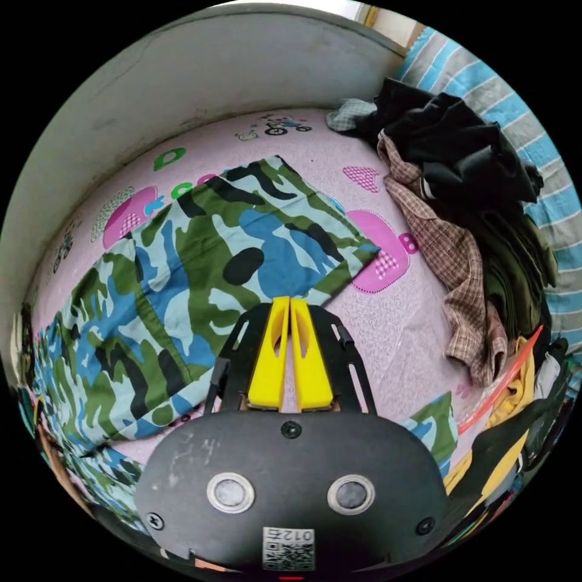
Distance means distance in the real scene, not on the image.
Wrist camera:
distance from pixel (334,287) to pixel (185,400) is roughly 236 millimeters
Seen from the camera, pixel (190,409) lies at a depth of 155 millimeters.
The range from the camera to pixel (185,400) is 156 millimeters.
